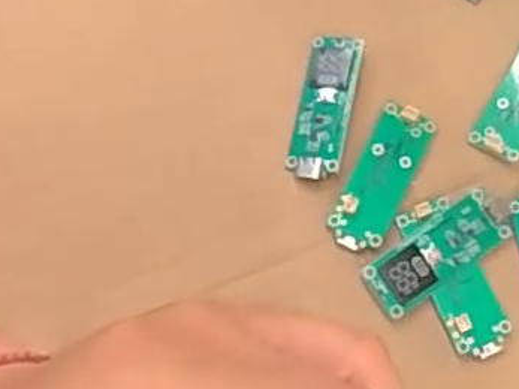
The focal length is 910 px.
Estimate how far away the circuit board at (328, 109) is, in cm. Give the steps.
Edge pixels: (340, 37), (309, 182)
Real span ≈ 5.0 cm
Span in the image = √((340 − 309)² + (182 − 37)²) = 148 px
Depth = focal length × real span / span in the image = 910 × 5.0 / 148 = 30.7 cm
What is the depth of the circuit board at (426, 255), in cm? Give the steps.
Edge pixels: (370, 295), (490, 203)
Real span ≈ 4.8 cm
Span in the image = √((490 − 370)² + (295 − 203)²) = 151 px
Depth = focal length × real span / span in the image = 910 × 4.8 / 151 = 28.9 cm
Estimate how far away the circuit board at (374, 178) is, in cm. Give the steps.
Edge pixels: (415, 110), (344, 250)
Real span ≈ 5.2 cm
Span in the image = √((415 − 344)² + (250 − 110)²) = 157 px
Depth = focal length × real span / span in the image = 910 × 5.2 / 157 = 30.1 cm
